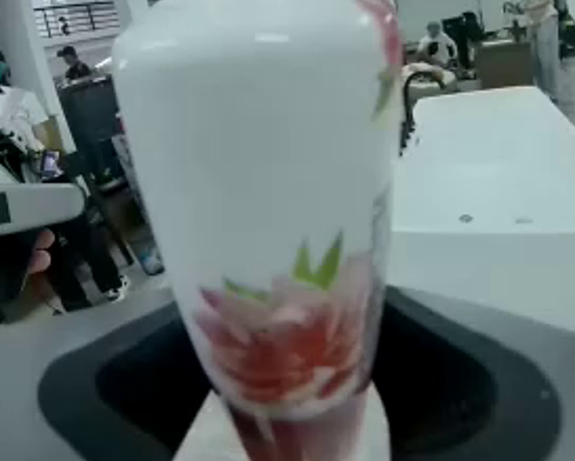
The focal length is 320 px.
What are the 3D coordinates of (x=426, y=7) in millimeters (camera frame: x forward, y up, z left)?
(4880, 4232, -2810)

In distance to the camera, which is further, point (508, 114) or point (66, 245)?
point (66, 245)

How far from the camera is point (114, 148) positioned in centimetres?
259.3

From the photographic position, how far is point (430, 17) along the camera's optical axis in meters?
4.97

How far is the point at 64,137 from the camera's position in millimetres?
2203

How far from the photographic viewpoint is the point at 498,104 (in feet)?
4.65

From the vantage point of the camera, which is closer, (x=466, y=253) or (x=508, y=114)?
(x=466, y=253)

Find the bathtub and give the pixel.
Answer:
(512,192)

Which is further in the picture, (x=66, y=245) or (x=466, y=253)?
(x=66, y=245)

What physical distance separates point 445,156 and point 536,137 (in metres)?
0.39

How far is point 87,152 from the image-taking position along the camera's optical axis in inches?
98.74

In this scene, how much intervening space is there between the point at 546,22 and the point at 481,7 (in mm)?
3204

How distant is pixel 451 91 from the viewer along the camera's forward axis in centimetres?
363.4

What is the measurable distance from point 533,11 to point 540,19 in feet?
0.36

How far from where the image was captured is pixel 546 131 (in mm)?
1026

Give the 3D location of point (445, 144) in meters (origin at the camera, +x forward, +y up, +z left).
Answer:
(1.201, 0.330, -0.658)

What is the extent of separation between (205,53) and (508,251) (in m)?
0.85

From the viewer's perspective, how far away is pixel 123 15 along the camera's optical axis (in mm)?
2243

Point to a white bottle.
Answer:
(266,142)
